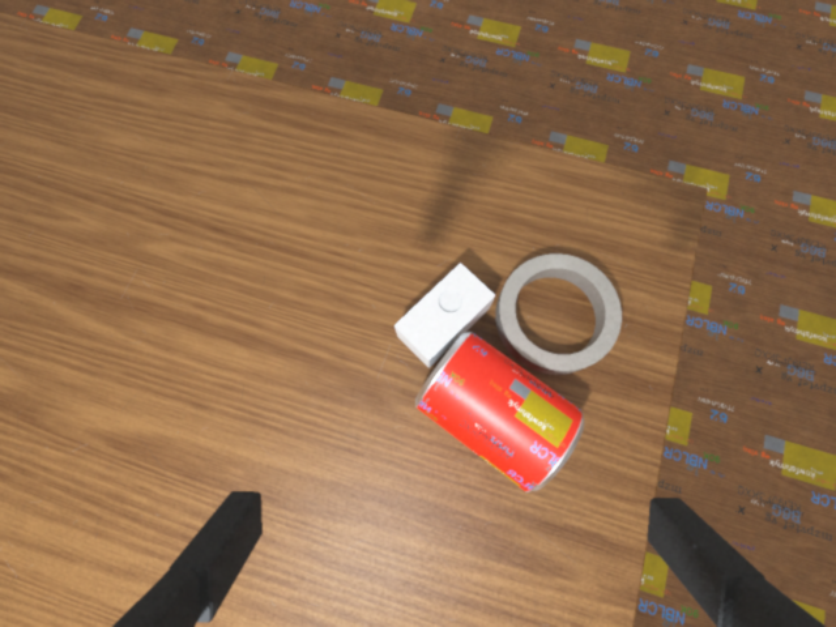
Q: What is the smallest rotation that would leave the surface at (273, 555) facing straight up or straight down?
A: 0°
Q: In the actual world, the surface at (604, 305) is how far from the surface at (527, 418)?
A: 135 millimeters
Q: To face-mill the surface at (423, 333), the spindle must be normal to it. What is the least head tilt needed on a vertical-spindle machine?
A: 0°
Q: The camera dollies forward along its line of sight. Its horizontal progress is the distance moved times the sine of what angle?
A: 15°
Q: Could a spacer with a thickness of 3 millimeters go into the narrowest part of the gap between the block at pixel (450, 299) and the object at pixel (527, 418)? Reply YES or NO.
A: YES
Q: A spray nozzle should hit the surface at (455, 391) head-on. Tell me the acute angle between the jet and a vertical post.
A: 19°
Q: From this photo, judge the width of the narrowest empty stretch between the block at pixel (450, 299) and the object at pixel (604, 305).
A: 7 millimeters
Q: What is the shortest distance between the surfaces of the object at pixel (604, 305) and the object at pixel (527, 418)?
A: 14 millimeters
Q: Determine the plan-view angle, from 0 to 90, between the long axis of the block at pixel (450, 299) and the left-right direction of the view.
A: 44°
